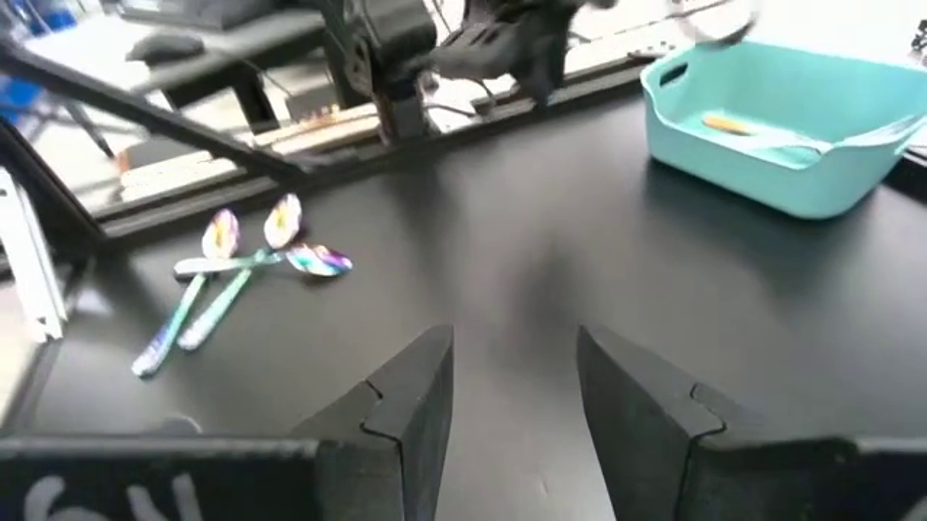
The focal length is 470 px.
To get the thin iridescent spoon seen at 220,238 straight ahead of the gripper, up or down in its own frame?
The gripper should go down.

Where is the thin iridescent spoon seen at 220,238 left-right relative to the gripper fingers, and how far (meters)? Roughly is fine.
Maybe 0.25 meters left.

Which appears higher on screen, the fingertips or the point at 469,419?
The fingertips are higher in the image.

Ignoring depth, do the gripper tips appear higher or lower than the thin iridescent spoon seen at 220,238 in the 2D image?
The gripper tips are lower in the 2D image.

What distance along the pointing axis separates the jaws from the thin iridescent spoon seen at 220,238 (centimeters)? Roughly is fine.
That'd be 34 centimeters.

